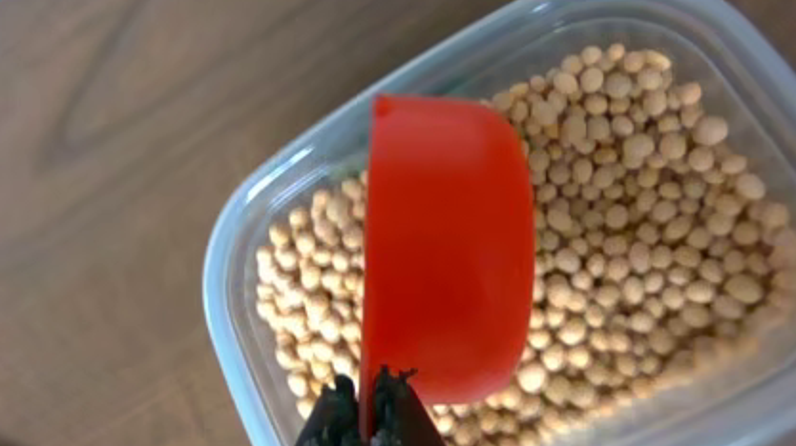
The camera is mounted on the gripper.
How long is the scoop in reality?
The span of the scoop along its longest direction is 5.5 centimetres.
distance camera the scoop
The scoop appears at a camera distance of 10.2 centimetres.
